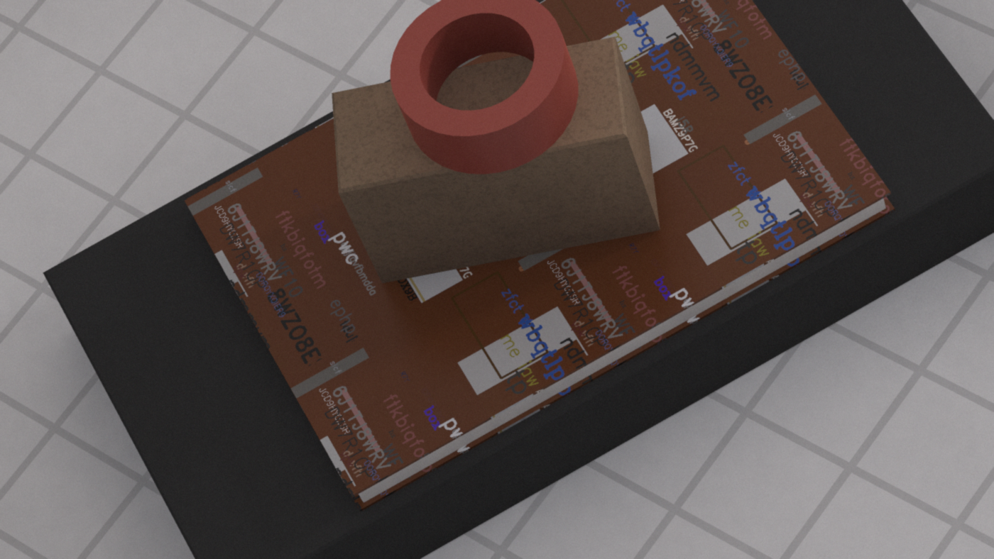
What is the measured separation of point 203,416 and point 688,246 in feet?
0.484

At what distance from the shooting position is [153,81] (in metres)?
1.153

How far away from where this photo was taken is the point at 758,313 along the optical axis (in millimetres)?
1028

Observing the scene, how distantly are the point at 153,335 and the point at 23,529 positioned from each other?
0.233ft

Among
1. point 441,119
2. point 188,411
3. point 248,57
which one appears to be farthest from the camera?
point 248,57

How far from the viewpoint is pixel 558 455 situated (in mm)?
1034

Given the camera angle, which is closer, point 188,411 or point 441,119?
point 441,119

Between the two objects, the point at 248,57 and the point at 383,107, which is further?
the point at 248,57

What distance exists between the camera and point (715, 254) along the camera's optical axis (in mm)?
1023

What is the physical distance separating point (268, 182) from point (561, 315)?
0.104 meters

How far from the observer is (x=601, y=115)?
0.995 m

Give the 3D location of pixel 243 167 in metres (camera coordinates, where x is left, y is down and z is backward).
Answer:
(0.075, -0.033, -1.076)

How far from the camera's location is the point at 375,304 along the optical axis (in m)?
1.040

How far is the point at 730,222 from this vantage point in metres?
1.027

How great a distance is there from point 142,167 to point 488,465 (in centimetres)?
18.0

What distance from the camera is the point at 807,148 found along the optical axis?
1034 millimetres

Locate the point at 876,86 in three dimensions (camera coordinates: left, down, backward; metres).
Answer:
(-0.109, -0.056, -1.052)

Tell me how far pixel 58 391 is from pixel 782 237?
0.757ft

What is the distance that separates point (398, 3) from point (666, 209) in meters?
0.153

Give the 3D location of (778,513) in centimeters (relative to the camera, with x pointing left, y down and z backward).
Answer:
(-7.9, 6.6, -102.4)

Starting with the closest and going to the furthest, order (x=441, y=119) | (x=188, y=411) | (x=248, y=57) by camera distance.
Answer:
1. (x=441, y=119)
2. (x=188, y=411)
3. (x=248, y=57)

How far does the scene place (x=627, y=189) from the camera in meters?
1.011
